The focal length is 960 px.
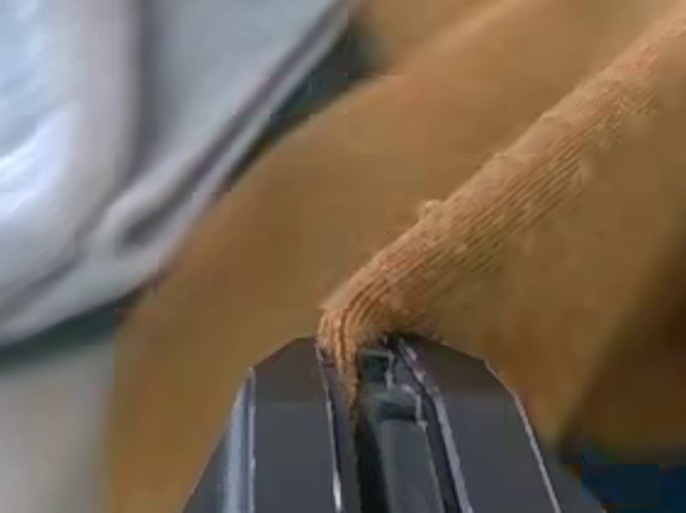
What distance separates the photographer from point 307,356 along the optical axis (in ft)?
0.273

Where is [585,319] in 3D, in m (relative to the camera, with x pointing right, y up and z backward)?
(0.025, -0.007, -0.102)

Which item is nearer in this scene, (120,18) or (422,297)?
(422,297)

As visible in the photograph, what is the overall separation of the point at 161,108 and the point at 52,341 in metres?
0.050

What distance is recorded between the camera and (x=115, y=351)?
0.172 metres

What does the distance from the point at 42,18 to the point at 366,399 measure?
0.383ft

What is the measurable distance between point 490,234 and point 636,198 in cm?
1.6

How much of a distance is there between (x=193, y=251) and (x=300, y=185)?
0.090ft

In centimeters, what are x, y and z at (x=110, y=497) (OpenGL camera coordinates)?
(-3.8, -3.9, -15.3)

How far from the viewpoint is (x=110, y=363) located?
0.171 meters

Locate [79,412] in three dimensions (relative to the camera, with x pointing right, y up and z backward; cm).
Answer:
(-4.7, -2.8, -16.6)

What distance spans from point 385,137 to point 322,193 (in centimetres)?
1.1

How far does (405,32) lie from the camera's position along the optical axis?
0.154m

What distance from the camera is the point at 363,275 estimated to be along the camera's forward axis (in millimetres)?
95

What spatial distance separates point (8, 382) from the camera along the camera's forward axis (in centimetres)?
17.3

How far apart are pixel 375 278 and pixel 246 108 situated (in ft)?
0.240

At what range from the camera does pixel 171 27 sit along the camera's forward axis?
6.50 inches

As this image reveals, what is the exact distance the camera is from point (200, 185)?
15.7 cm

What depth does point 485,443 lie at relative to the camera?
7.1 cm

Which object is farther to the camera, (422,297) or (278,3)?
(278,3)
